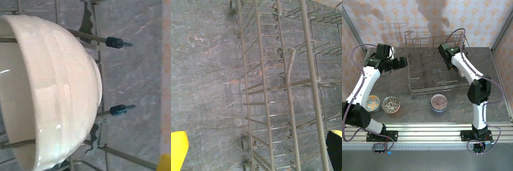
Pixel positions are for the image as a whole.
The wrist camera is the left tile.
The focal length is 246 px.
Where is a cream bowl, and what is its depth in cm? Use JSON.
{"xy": [51, 93], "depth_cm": 13.6}
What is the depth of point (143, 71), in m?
0.406
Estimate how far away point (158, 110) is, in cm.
43.3
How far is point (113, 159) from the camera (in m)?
0.368
